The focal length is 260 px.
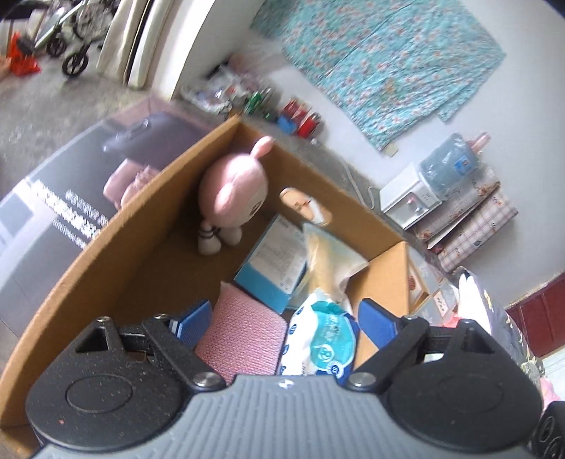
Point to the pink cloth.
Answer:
[243, 339]

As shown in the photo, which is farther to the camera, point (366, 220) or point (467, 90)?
point (467, 90)

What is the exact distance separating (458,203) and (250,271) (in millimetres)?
1853

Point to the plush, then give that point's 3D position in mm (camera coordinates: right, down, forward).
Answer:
(229, 198), at (-53, -43, 247)

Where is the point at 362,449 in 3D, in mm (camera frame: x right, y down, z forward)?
(15, 40, 39)

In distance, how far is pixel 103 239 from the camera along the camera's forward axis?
0.445 feet

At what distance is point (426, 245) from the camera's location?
6.213 ft

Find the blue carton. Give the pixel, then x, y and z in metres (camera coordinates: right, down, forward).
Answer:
(272, 272), at (-0.016, 0.035, 0.312)

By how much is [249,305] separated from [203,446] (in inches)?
8.85

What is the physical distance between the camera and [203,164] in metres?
0.251

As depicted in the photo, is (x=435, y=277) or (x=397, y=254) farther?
(x=435, y=277)

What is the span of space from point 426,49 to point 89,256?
1.840 metres

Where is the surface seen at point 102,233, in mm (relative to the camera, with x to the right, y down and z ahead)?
(-114, -6, 137)

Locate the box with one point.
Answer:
(116,244)

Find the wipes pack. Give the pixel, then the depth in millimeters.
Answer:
[323,348], 265 millimeters

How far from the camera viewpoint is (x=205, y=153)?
0.783ft

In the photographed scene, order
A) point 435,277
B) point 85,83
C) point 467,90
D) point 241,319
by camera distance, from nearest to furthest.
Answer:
1. point 241,319
2. point 435,277
3. point 85,83
4. point 467,90

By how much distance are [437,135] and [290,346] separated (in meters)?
1.812

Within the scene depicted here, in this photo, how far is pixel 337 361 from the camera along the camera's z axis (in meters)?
0.266

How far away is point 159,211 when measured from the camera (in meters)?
0.209

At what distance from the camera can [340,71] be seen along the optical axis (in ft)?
4.701

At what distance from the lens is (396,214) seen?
173.2 centimetres
